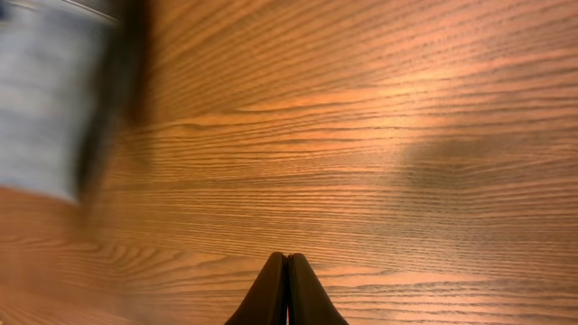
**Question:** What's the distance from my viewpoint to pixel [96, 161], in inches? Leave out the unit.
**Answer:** 16.7

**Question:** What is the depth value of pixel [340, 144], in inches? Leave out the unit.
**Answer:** 10.3

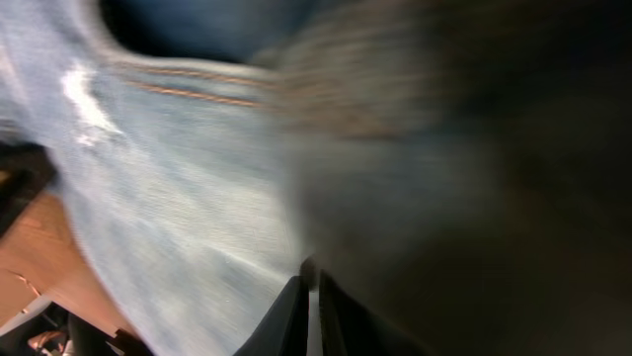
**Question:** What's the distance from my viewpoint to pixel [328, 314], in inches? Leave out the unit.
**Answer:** 2.8

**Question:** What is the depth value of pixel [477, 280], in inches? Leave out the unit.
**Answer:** 3.9

